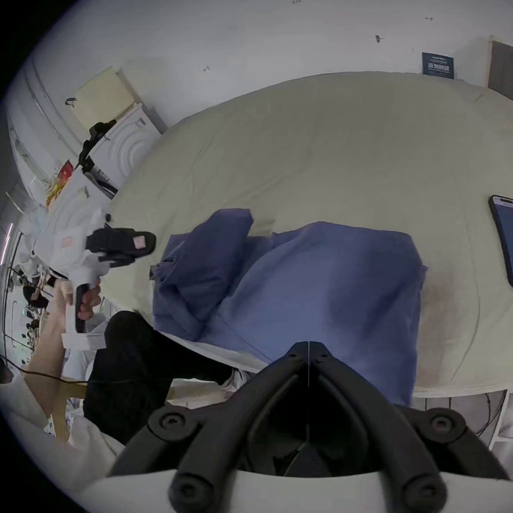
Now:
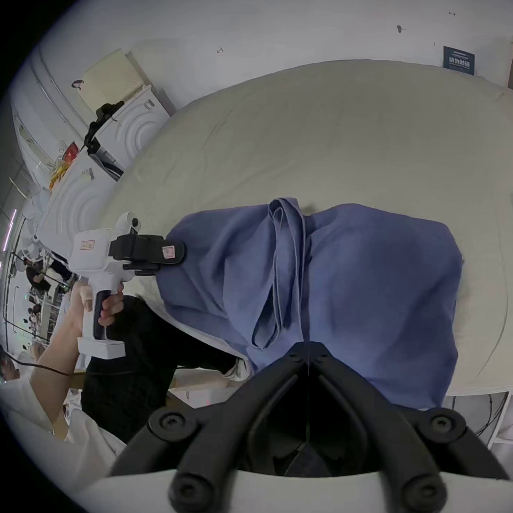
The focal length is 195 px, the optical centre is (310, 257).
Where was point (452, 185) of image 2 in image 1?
[421, 195]
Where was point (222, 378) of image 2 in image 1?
[219, 389]
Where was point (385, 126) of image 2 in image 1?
[358, 141]
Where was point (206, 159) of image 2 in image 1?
[194, 179]
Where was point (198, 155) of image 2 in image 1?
[187, 175]
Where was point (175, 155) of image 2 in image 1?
[166, 175]
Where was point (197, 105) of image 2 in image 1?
[188, 123]
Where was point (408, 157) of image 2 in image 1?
[378, 170]
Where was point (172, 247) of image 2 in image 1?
moved
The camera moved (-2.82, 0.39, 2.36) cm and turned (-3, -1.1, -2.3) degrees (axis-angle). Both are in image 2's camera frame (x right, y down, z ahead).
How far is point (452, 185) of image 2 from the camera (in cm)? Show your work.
Match in image 1: (421, 195)
Lens distortion: too large to triangulate
Depth ≈ 21.5 cm
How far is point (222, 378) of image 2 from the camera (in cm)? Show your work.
Match in image 1: (219, 389)
Lens distortion: too large to triangulate
Depth ≈ 58.4 cm
